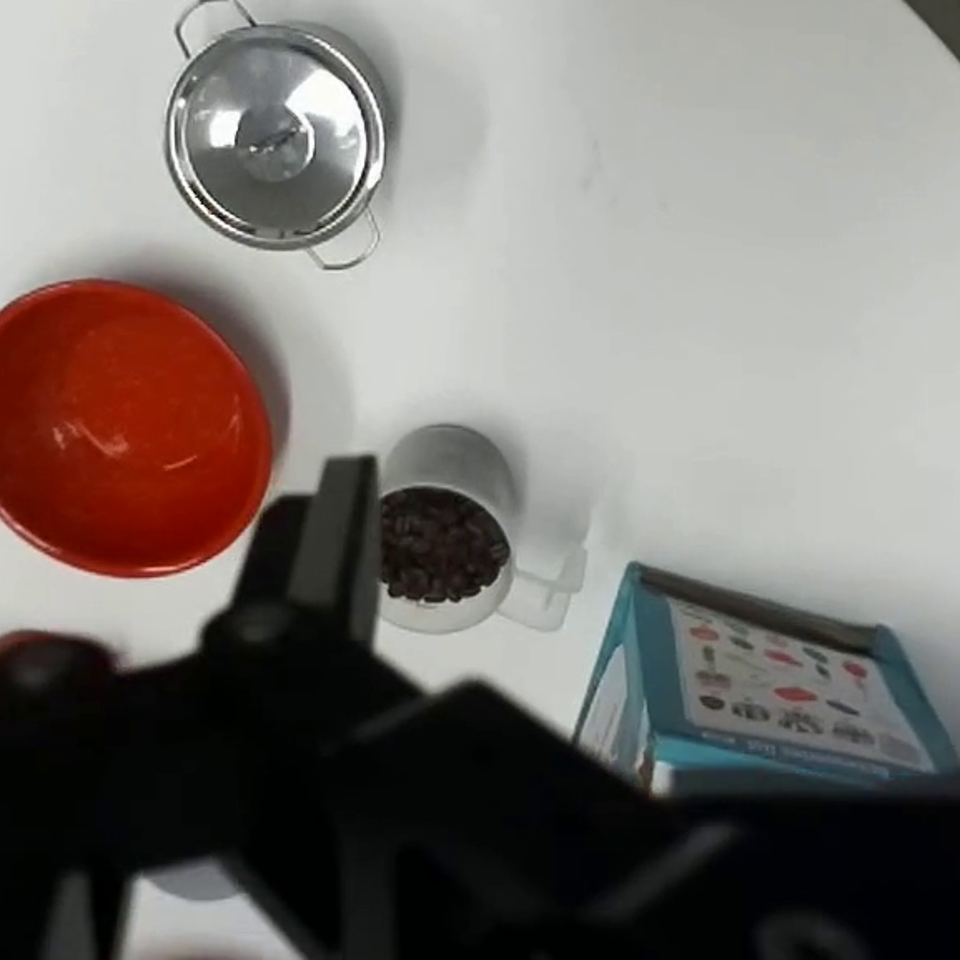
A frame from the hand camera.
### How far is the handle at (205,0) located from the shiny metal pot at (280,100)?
Close to 0.091 meters.

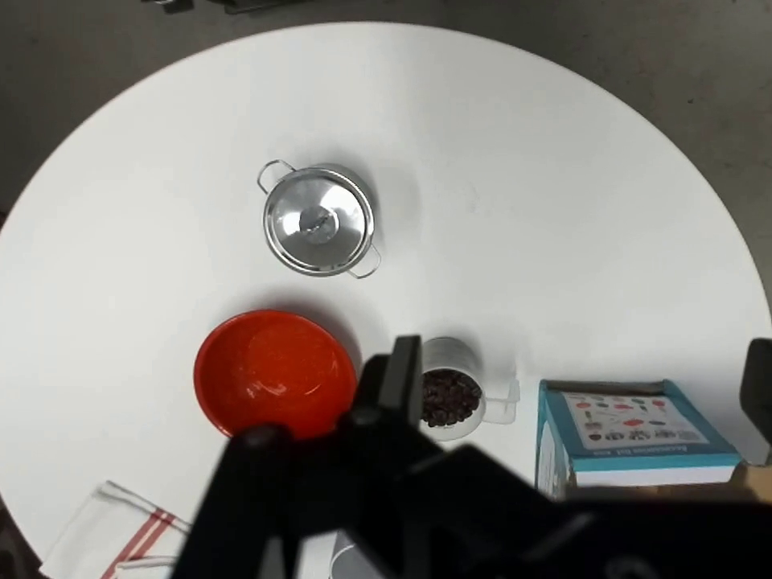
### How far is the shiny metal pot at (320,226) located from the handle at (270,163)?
Close to 0.100 meters.

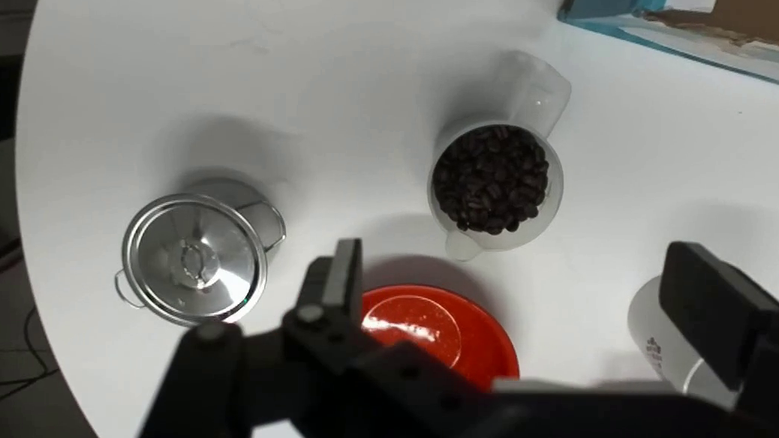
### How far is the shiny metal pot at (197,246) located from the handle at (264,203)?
Close to 0.069 meters.

